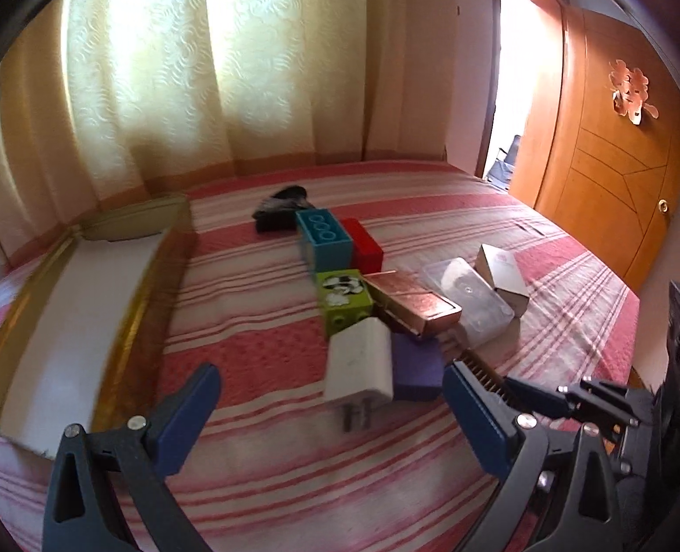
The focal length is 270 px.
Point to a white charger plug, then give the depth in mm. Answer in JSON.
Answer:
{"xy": [361, 361], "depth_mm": 137}

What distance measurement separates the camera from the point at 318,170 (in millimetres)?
472

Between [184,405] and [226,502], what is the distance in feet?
0.255

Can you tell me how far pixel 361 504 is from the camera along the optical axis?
10.0cm

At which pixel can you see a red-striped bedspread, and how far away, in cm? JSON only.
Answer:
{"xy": [295, 462], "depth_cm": 11.7}

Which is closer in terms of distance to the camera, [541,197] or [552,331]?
[552,331]

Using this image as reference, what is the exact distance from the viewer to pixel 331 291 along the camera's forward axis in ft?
0.589

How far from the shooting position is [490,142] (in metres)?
0.745

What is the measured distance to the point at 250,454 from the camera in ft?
0.384

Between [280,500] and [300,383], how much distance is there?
0.075m

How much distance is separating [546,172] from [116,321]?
1.787 meters

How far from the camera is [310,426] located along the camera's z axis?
0.442 ft

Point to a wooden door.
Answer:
(602, 164)

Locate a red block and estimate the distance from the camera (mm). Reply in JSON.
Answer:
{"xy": [365, 247], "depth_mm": 225}

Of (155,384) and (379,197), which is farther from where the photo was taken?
(379,197)

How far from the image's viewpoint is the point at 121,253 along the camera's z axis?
0.244 meters

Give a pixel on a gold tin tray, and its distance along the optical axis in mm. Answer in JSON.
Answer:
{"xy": [137, 295], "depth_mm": 137}

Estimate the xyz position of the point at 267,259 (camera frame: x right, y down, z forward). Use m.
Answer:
(-0.071, -0.016, 0.255)

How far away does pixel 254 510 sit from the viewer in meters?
0.092

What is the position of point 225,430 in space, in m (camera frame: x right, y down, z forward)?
(-0.066, 0.089, 0.126)

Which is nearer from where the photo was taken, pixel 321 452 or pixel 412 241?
pixel 321 452

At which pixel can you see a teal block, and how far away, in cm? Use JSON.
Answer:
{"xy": [324, 238], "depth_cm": 21.4}

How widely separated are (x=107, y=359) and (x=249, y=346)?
0.323ft
